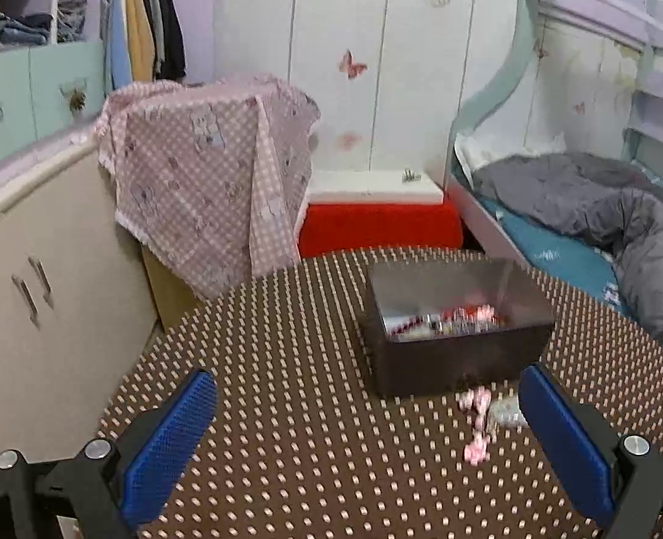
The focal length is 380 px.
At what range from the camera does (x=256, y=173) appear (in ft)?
3.08

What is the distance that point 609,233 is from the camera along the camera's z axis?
3.266 feet

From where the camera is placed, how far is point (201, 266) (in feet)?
3.57

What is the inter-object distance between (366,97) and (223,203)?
3.044 feet

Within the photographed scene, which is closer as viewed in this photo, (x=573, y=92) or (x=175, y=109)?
(x=175, y=109)

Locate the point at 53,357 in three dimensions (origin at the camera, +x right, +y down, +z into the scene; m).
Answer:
(-0.626, 0.196, 0.654)

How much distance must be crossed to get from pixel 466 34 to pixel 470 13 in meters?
0.11

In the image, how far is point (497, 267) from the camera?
0.33 metres

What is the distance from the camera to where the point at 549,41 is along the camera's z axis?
1.36 m

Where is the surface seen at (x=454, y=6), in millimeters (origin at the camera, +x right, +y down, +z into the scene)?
(520, -1180, 1313)

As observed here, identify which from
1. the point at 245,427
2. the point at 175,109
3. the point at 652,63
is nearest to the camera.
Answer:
the point at 245,427

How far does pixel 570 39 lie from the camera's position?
4.412 ft

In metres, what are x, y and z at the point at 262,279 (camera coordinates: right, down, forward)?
(-0.076, 0.011, 0.413)

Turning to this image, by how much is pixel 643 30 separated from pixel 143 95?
242.2 centimetres

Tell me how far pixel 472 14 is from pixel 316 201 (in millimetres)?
1127

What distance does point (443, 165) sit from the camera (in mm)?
1739

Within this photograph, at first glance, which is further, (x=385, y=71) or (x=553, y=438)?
(x=385, y=71)

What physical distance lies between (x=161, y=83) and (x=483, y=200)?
127.1cm

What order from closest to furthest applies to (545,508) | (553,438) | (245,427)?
1. (553,438)
2. (545,508)
3. (245,427)

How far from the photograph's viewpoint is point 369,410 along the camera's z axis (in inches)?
10.69

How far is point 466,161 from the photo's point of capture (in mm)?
1533

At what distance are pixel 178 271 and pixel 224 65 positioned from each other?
37.40 inches

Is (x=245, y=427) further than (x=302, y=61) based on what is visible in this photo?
No
